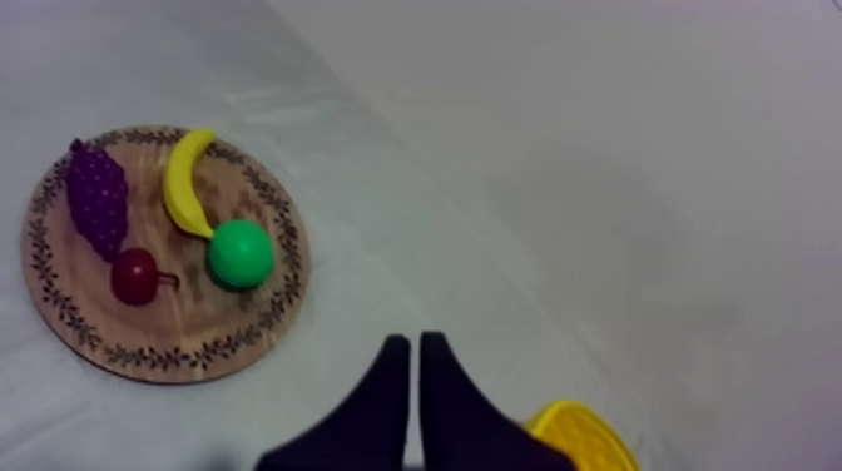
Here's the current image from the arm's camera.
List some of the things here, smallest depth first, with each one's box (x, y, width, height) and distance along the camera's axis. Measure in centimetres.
- red toy cherry: [110, 248, 69, 58]; 37.6 cm
- purple toy grapes: [65, 139, 63, 123]; 39.0 cm
- round wooden plate: [23, 127, 286, 256]; 41.8 cm
- green ball: [208, 219, 66, 69]; 43.8 cm
- yellow toy banana: [163, 129, 51, 110]; 45.8 cm
- yellow plastic lemon slice: [525, 401, 114, 70]; 49.4 cm

